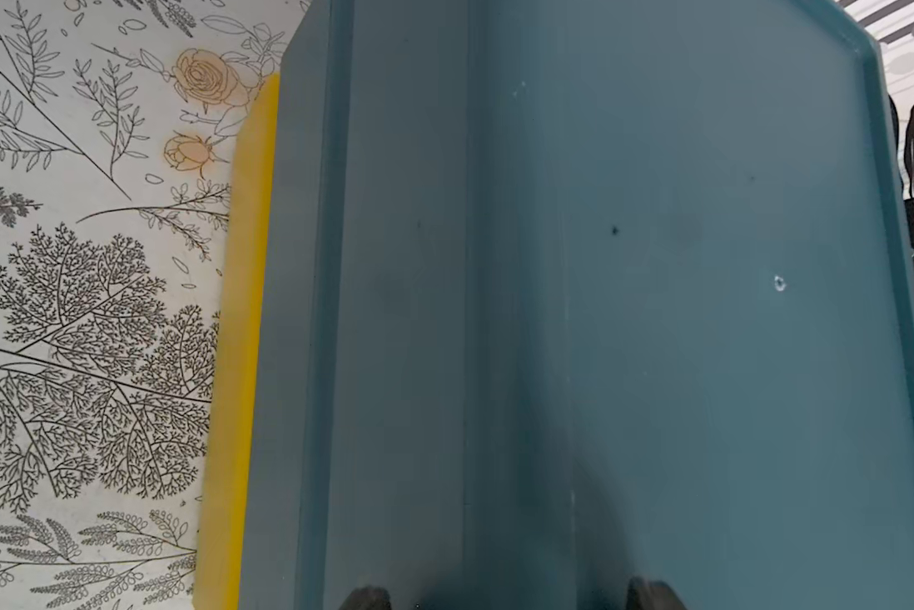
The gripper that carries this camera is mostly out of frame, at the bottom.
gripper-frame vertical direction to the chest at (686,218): up
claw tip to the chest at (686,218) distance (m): 0.090
